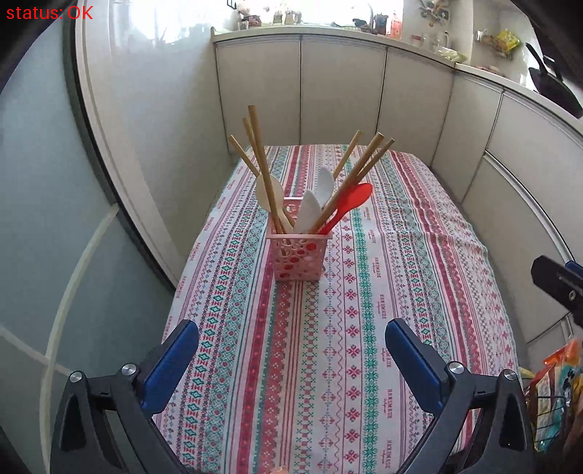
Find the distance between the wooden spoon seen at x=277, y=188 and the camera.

10.5 inches.

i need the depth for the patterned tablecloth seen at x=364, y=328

11.4 inches.

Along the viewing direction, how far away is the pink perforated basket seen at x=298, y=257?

11.5 inches.

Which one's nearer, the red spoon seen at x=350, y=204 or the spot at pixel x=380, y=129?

The red spoon seen at x=350, y=204.

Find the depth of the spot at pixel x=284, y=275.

12.9 inches.

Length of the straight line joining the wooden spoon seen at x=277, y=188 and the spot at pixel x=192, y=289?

7.9 inches.

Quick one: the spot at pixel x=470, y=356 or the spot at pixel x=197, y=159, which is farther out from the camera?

The spot at pixel x=197, y=159.

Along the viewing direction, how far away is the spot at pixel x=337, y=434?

7.9 inches.

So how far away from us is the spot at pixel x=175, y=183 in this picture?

25.5 inches.

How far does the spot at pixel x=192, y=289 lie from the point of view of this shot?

12.7 inches.

